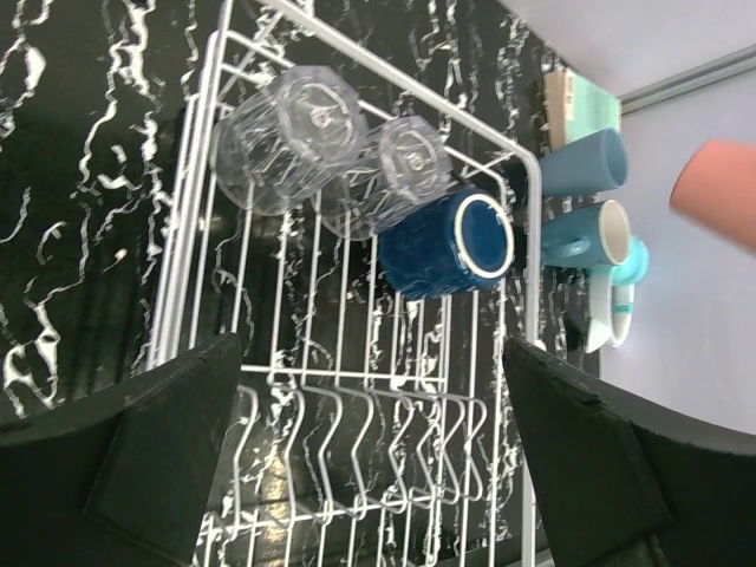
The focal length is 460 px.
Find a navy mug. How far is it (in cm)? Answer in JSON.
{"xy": [453, 247], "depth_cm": 35.5}
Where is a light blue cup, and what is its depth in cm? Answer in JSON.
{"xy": [588, 236], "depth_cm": 54.6}
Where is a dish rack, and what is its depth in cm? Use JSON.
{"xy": [437, 469], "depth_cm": 47.3}
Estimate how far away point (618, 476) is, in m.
0.081
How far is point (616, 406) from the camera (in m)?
0.089
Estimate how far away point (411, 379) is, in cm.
46.2
